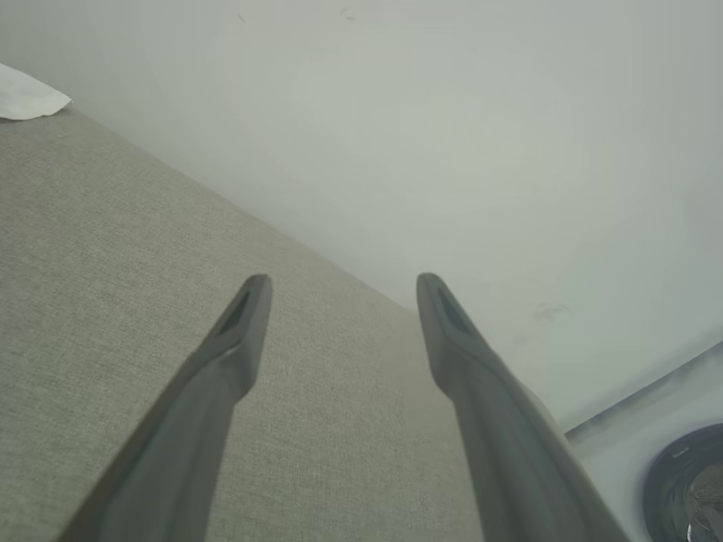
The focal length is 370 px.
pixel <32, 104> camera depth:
31.4 centimeters
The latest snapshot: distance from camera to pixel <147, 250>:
28.4 centimeters
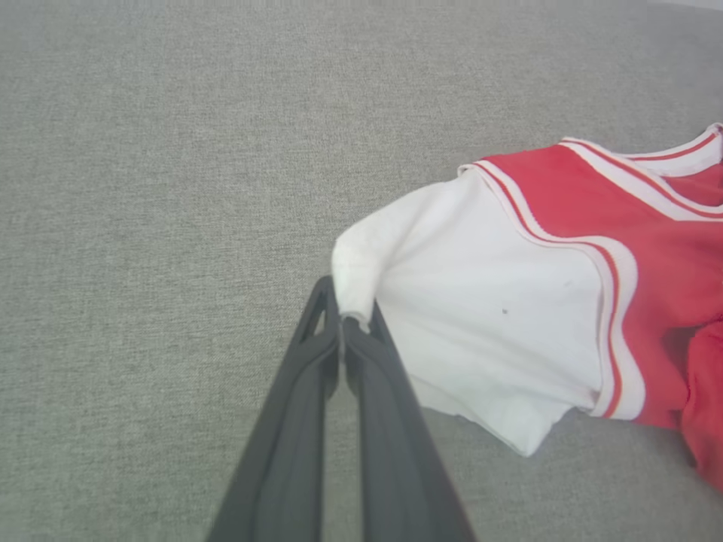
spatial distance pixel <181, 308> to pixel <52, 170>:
11.5 centimeters
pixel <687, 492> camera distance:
17.9 centimeters
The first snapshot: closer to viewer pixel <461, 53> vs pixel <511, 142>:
Pixel <461, 53>
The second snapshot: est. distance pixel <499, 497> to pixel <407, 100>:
22.8 centimeters
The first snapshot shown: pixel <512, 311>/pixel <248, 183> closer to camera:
Pixel <248, 183>
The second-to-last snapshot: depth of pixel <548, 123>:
60.6 centimeters
